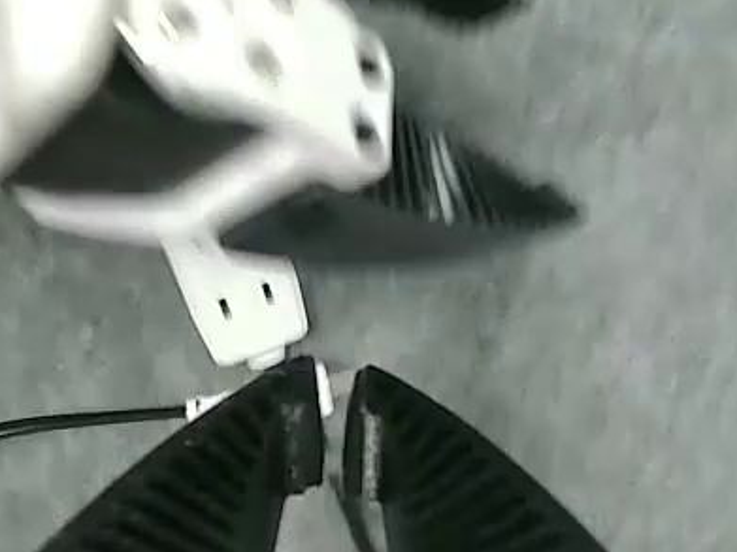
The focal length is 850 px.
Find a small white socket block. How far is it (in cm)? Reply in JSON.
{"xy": [236, 302], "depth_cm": 23.9}
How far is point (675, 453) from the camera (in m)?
0.30
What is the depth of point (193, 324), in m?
0.25
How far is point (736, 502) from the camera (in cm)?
31.4
